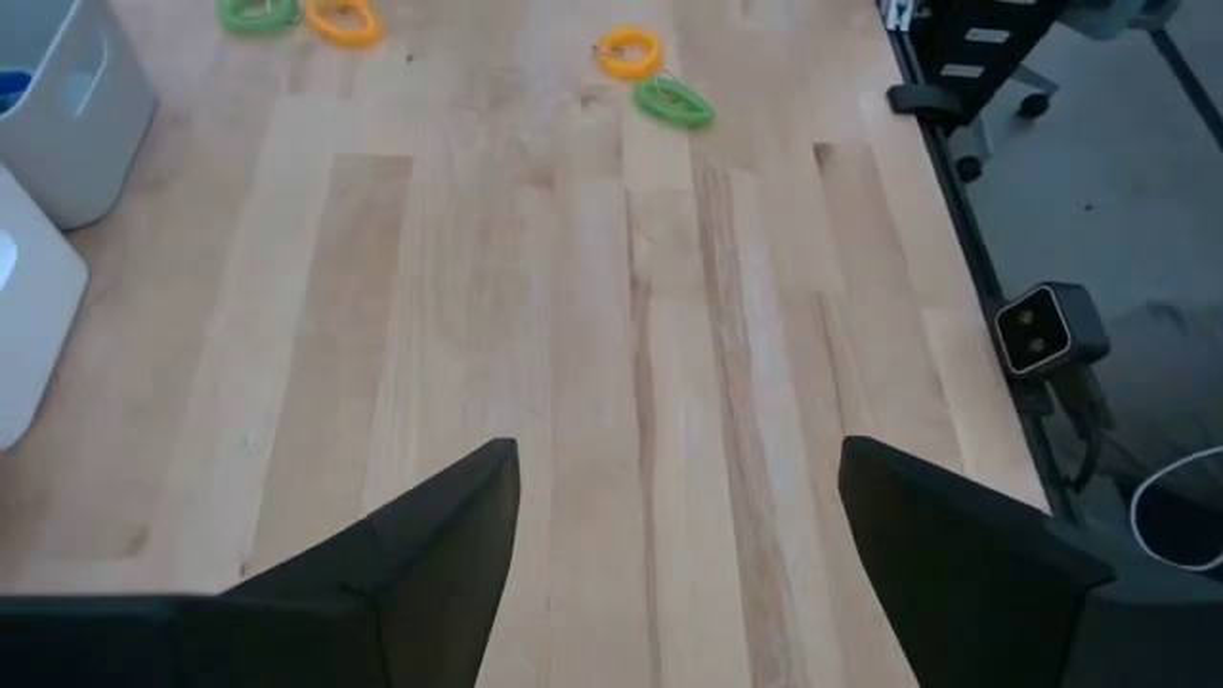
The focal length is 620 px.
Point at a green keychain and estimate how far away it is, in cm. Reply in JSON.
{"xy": [669, 102], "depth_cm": 44.6}
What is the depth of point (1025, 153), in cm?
171.9
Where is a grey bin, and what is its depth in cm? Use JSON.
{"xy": [73, 123], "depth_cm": 32.0}
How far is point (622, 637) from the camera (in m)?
0.288
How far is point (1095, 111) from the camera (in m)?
1.839
